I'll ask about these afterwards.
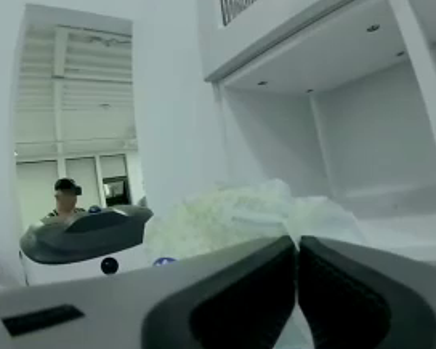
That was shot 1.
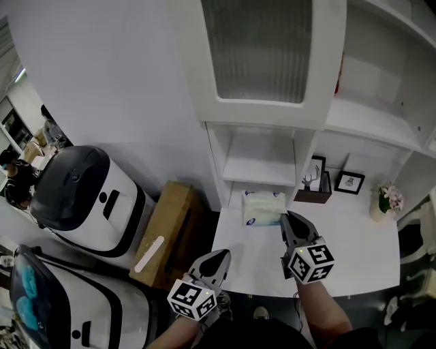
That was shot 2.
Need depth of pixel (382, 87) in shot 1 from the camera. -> 13.5 in
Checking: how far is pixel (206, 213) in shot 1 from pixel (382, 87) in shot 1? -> 15.5 in
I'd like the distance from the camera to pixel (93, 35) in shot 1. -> 80.7 in
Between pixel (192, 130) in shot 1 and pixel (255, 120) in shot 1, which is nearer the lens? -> pixel (255, 120) in shot 1
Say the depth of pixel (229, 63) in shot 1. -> 12.4 in
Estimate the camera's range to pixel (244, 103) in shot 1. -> 14.5 in
